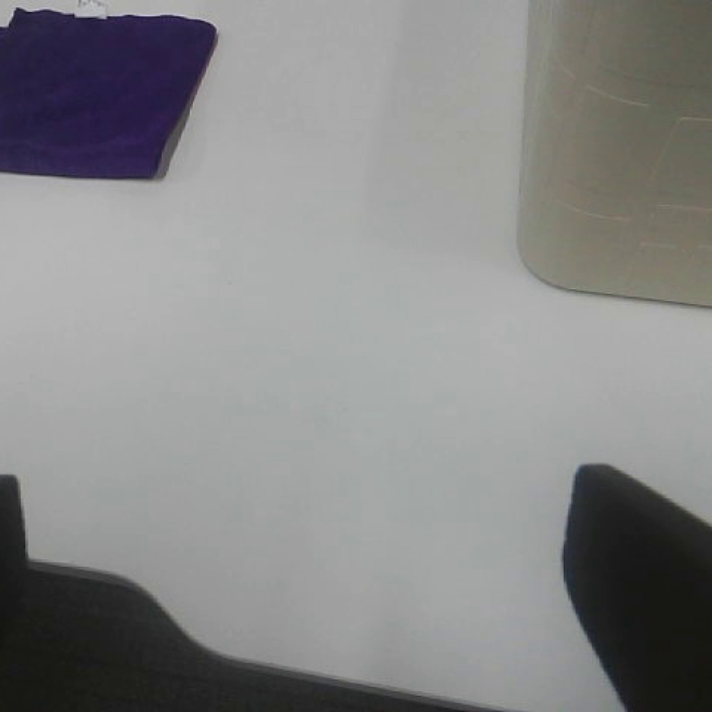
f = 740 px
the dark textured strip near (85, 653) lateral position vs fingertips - 86 mm to the left.
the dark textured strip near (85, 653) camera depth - 325 mm.
